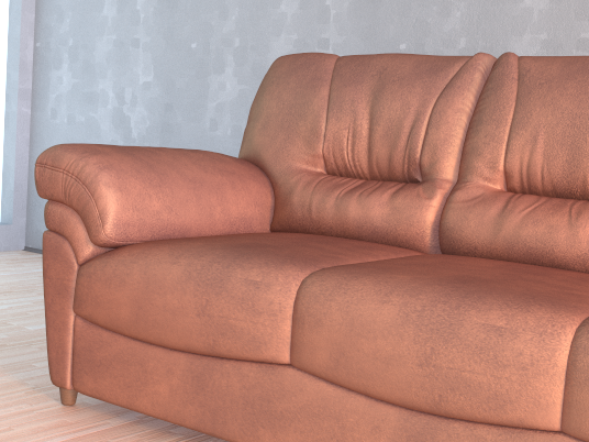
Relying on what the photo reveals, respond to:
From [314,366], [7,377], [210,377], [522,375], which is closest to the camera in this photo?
[522,375]

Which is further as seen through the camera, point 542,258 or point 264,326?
point 542,258

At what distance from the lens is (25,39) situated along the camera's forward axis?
4.92 meters

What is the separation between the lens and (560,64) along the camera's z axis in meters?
2.49

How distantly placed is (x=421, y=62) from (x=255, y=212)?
0.62m

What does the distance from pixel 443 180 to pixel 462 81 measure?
278 mm

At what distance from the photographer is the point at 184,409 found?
7.04 feet

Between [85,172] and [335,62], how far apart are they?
3.02ft

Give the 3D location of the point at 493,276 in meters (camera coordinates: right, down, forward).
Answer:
(0.40, 0.11, 2.01)

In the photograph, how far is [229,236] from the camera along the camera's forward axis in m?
2.42

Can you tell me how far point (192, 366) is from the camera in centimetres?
213

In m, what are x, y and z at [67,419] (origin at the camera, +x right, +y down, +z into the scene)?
(-0.54, 0.48, 2.30)

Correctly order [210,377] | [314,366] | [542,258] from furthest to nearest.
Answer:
[542,258]
[210,377]
[314,366]

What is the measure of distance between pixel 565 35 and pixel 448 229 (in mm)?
1312

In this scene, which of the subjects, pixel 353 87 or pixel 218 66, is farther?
pixel 218 66

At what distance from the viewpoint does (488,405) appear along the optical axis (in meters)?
1.72

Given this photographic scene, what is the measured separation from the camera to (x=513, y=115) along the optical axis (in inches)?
96.7

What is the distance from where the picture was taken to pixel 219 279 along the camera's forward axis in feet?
6.78

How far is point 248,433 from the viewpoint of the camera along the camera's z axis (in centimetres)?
205

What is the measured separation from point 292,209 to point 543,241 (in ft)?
2.34

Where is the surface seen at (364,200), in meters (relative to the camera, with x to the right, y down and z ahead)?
(0.18, -0.05, 2.56)

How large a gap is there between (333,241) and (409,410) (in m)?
0.68

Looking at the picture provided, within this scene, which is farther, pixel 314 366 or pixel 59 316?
pixel 59 316
